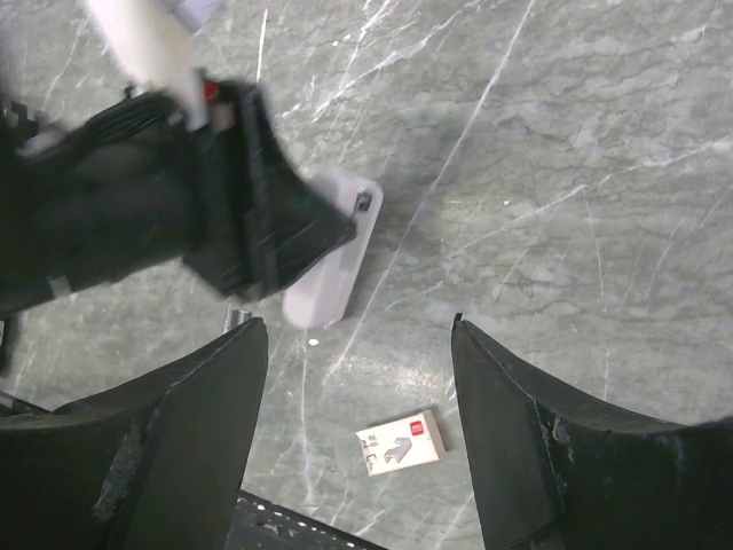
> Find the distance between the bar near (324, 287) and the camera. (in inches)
Close to 11.2 inches.
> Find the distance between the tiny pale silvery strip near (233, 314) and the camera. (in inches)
Close to 14.6 inches.
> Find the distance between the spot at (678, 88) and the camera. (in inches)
Close to 10.0 inches.
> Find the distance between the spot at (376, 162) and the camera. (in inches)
Close to 12.8 inches.
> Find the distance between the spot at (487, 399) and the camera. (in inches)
Close to 4.0 inches.
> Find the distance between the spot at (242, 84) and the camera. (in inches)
Close to 7.1 inches.
